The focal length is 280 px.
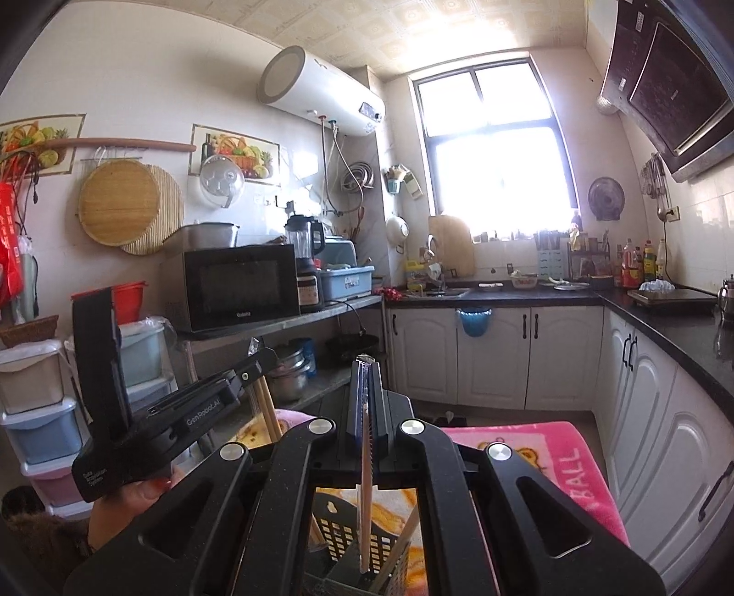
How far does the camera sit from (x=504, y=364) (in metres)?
1.347

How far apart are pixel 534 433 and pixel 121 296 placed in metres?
1.125

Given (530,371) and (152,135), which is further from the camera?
(530,371)

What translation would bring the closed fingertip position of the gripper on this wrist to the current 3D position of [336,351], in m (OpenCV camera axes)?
(-0.156, 0.238, 1.394)

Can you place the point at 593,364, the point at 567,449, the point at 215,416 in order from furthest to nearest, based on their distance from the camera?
the point at 593,364, the point at 567,449, the point at 215,416

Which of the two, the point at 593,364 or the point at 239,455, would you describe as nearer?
the point at 239,455

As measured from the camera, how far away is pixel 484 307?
4.464 feet

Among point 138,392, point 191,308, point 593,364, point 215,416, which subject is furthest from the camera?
point 593,364

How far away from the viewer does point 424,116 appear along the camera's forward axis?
2045 mm

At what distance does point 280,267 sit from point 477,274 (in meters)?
1.480

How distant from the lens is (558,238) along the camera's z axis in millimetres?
1531

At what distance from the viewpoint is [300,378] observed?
3.647ft

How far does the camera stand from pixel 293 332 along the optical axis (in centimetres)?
157.1

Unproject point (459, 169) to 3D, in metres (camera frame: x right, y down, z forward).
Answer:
(0.748, -1.038, 1.957)

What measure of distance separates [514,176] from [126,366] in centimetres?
240.1

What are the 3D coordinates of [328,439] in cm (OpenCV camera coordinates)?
(-1.1, 4.2, 7.8)

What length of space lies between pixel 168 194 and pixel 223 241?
1.450 ft

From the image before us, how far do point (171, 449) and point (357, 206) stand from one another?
1940mm

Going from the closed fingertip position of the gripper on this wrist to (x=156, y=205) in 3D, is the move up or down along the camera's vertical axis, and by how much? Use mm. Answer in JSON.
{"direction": "up", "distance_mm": 435}

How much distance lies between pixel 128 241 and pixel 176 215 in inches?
10.19

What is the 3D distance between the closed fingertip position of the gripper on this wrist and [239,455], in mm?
74

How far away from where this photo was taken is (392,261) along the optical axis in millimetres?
1984

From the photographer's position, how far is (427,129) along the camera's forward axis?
205.3 cm

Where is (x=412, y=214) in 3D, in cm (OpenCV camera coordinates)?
(37.4, -67.8, 209.3)

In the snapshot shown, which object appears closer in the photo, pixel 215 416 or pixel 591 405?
pixel 215 416

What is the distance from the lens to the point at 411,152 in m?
2.037

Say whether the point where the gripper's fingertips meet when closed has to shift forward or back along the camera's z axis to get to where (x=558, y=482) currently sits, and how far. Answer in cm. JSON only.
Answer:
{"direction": "forward", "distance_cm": 19.0}
